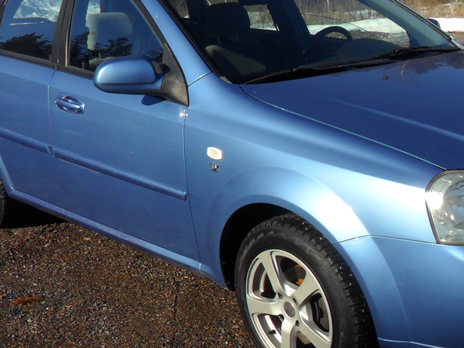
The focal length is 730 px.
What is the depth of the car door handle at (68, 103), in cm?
317.8
